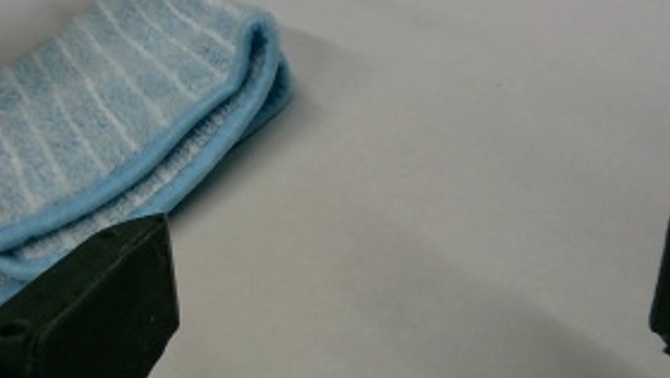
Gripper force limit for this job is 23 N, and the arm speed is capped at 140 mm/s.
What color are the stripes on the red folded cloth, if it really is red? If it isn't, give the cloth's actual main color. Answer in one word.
Blue

At what distance from the camera does the spot at pixel (87, 137) appear?
0.215 meters

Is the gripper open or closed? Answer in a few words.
It is open

Checking: how far is the spot at (553, 216) from my camera right now?
0.152 meters

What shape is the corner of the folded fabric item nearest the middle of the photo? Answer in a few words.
Rounded and folded over

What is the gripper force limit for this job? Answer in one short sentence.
The gripper force limit is 23 N.

